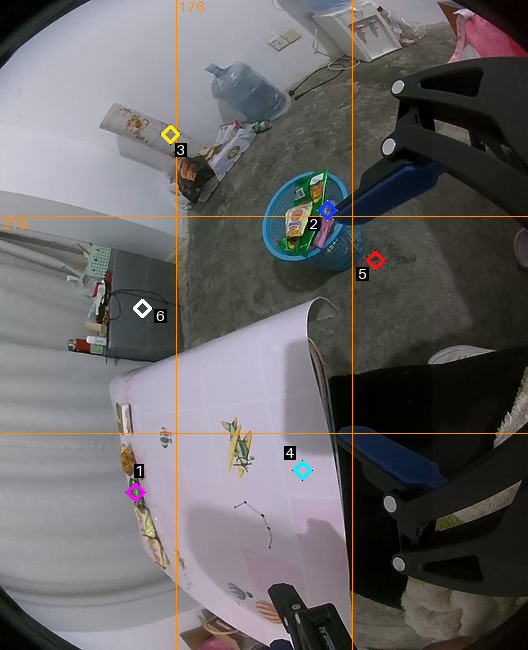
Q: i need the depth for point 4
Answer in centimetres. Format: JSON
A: {"value_cm": 19.0}
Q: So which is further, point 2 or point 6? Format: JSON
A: {"value": "point 6"}
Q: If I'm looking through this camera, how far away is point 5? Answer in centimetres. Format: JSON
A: {"value_cm": 64.2}
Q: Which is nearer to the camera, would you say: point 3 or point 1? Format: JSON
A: {"value": "point 1"}
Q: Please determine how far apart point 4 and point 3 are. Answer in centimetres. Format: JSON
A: {"value_cm": 157.3}
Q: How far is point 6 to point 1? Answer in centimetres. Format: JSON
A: {"value_cm": 89.1}
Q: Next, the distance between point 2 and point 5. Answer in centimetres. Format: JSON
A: {"value_cm": 23.3}
